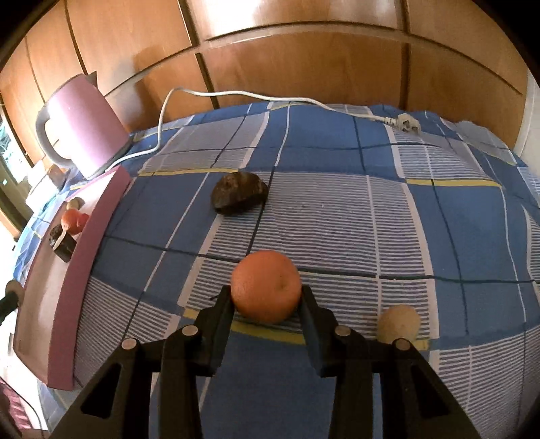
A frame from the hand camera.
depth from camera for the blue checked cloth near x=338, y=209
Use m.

0.162 meters

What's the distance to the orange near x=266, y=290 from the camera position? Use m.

0.097 meters

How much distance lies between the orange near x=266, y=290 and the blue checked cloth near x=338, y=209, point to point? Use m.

0.100 meters

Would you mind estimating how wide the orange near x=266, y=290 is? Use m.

0.037 meters

